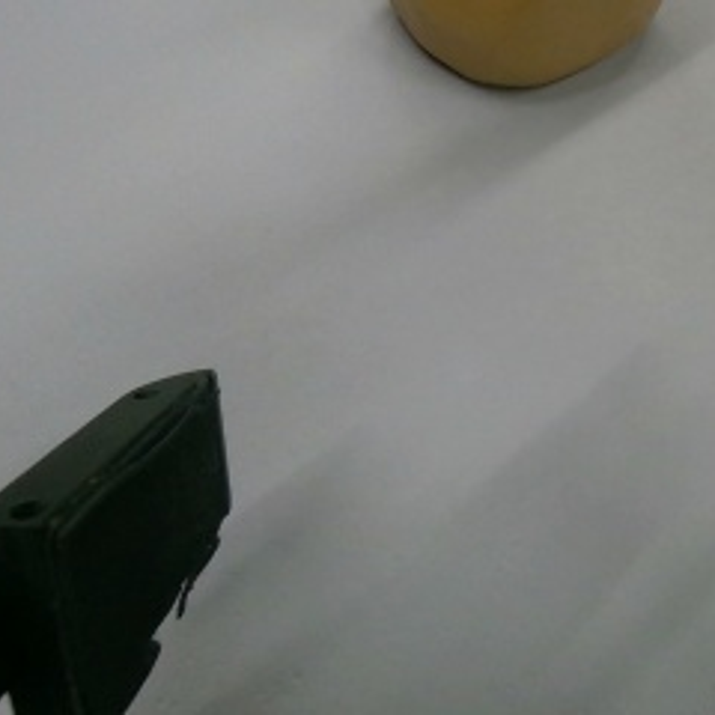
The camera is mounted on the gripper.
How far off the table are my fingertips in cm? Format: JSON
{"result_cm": 1.7}
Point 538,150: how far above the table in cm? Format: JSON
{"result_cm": 0.0}
